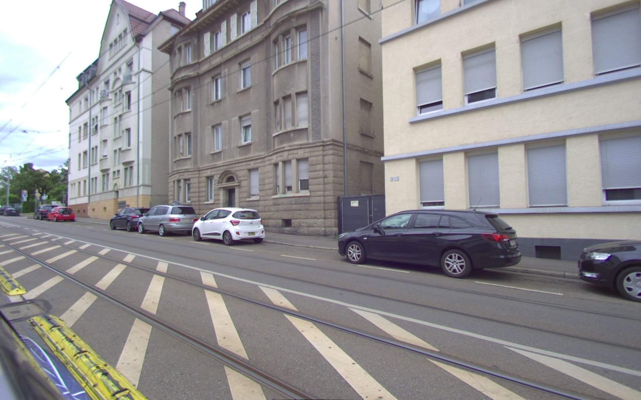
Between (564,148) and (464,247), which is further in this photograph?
(564,148)

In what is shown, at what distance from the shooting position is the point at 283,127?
16.9 meters

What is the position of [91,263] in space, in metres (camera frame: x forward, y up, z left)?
(8.31, -1.58, 5.59)

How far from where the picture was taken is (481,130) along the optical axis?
10.6 meters

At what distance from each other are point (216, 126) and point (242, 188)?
5689mm

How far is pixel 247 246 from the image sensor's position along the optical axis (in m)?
12.2

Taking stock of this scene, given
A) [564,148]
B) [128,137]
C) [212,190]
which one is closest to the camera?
[564,148]

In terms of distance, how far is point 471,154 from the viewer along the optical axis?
11.0 m

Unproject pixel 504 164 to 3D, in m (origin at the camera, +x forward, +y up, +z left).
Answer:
(10.14, 1.03, -5.75)

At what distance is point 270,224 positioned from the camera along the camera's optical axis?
1741cm

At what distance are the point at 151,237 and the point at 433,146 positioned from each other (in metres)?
12.8

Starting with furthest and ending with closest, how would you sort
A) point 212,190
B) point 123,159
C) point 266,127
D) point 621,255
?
point 123,159
point 212,190
point 266,127
point 621,255

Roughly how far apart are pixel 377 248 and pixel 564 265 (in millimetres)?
4277

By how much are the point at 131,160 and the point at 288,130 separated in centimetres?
1956

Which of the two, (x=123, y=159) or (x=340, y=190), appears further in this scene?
(x=123, y=159)

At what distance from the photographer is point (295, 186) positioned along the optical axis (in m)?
16.1

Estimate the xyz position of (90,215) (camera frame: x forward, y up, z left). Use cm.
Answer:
(3641, -174, 2462)

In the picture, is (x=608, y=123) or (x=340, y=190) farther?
(x=340, y=190)

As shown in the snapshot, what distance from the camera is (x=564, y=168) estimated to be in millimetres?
9374

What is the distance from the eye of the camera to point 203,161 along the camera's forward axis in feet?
73.2

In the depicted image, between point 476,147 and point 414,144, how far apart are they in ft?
6.77

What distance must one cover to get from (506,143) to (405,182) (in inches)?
135

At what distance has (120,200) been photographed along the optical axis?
30.1 m
